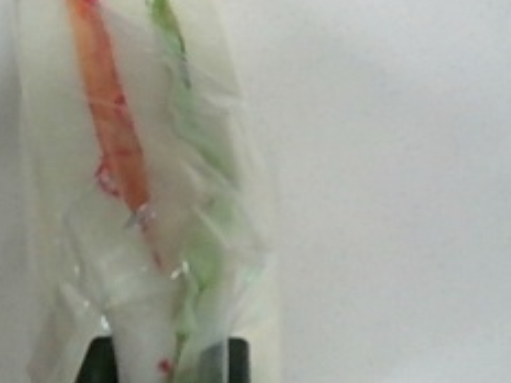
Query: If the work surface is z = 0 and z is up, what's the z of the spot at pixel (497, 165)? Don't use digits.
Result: Zero centimetres.
